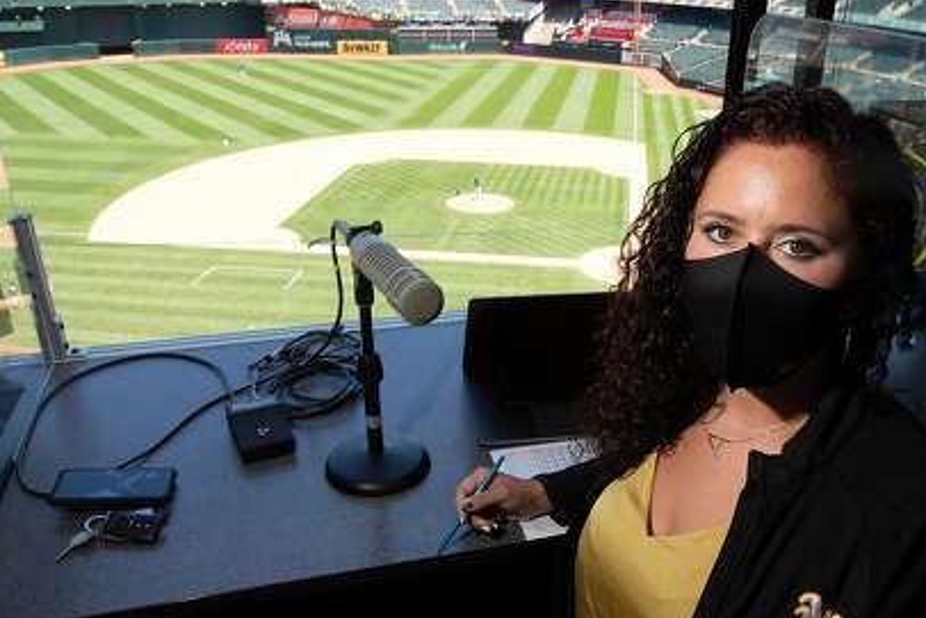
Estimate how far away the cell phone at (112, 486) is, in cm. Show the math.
Edges: (49, 490), (176, 486)
Real size across the line of sight: about 23.7 cm
Apparent size = sqrt((176 - 49)^2 + (490 - 486)^2) = 127 px
Focal length: about 780 px
Distance from the camera = focal length * real size / apparent size = 780 * 23.7 / 127 = 145.6 cm
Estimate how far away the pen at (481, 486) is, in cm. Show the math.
Edges: (502, 455), (439, 555)
Real size across the line of sight: about 21.6 cm
Apparent size = sqrt((502 - 439)^2 + (555 - 455)^2) = 118 px
Distance from the camera = focal length * real size / apparent size = 780 * 21.6 / 118 = 142.8 cm
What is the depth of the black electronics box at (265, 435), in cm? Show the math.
Edges: (228, 430), (294, 430)
Real size across the line of sight: about 14.0 cm
Apparent size = 294 - 228 = 66 px
Distance from the camera = focal length * real size / apparent size = 780 * 14.0 / 66 = 165.5 cm
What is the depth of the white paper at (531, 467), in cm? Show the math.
Edges: (487, 453), (593, 453)
Real size across the line of sight: about 22.4 cm
Apparent size = 593 - 487 = 106 px
Distance from the camera = focal length * real size / apparent size = 780 * 22.4 / 106 = 164.8 cm
